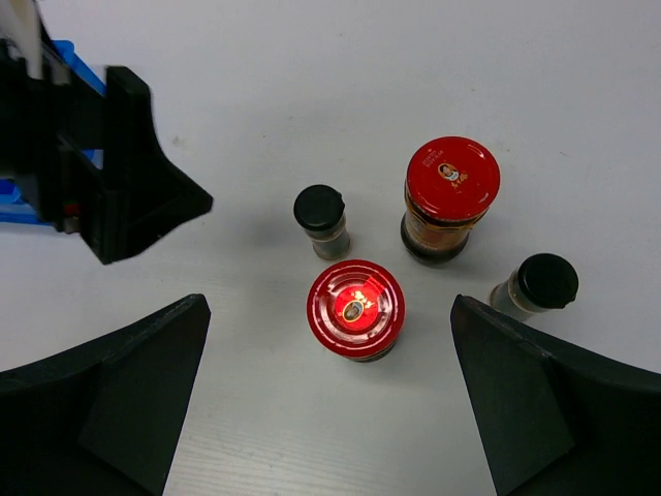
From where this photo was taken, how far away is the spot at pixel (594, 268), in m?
0.384
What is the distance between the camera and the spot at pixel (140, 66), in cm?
53.2
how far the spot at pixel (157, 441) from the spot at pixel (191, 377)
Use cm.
2.7
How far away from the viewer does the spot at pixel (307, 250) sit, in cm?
42.5
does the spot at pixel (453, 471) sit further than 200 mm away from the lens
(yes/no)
Yes.
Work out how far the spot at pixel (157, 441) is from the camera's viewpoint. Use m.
0.107
